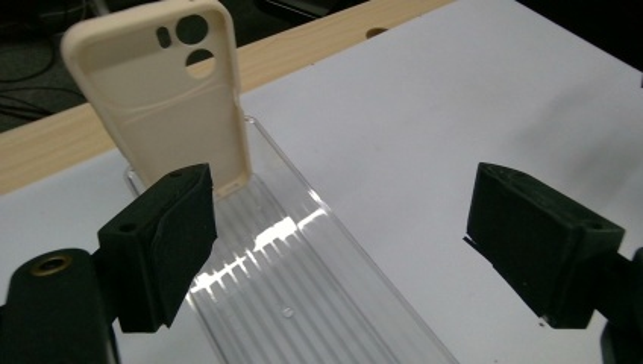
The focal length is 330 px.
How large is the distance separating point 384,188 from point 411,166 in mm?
43

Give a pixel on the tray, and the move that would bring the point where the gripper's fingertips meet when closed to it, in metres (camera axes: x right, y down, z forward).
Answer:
[304,257], offset (-0.024, 0.060, 0.161)

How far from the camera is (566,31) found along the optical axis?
515mm

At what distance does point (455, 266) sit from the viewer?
0.928 feet

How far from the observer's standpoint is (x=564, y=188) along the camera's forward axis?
343 millimetres

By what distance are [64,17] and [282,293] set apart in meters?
1.639

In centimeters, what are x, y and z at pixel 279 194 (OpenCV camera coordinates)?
(-3.8, 1.2, 30.1)

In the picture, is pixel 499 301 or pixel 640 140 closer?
pixel 499 301

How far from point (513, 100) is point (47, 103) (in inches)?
53.34

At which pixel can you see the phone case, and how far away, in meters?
(161,91), 0.189 meters

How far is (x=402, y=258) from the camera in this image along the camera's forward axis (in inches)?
11.09

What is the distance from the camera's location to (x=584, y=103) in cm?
42.2

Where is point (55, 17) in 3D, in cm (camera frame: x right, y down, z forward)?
(-106.4, -65.9, 130.8)

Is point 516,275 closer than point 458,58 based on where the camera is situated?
Yes

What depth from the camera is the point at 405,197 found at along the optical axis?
315 mm

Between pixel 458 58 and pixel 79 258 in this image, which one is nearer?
pixel 79 258

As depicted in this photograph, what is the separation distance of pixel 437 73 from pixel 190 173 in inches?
15.84

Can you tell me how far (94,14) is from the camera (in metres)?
1.329

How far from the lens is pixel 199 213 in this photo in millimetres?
89
